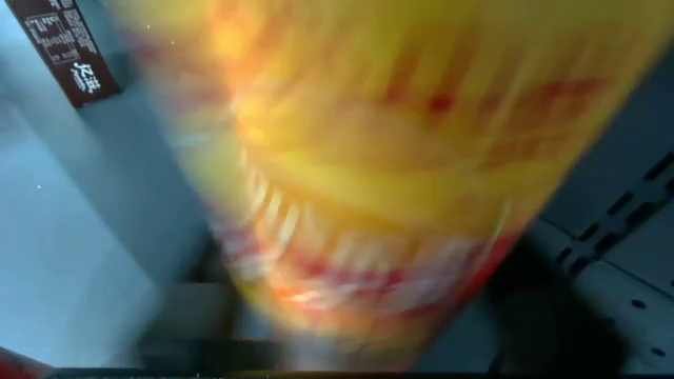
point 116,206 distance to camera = 0.28 m
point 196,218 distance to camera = 0.27 m
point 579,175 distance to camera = 0.16 m
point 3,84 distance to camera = 0.39 m
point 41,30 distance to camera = 0.27 m
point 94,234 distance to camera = 0.26 m
